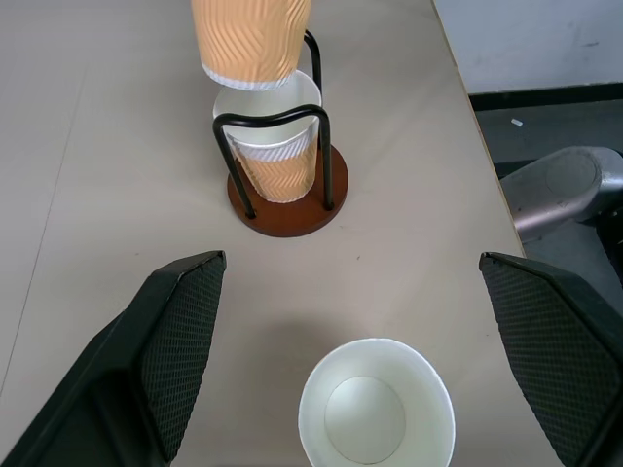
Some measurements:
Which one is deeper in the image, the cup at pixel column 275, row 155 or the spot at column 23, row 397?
the spot at column 23, row 397
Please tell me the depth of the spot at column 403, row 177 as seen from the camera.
roughly 34.3 cm
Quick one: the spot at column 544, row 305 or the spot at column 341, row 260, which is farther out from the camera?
the spot at column 341, row 260
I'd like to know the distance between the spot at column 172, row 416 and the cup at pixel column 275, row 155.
roughly 19.7 cm
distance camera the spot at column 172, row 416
roughly 6.9 cm
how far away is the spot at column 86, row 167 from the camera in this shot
roughly 36.8 cm
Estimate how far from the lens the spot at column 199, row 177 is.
roughly 35.2 cm
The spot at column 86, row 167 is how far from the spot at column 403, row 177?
roughly 30.3 cm
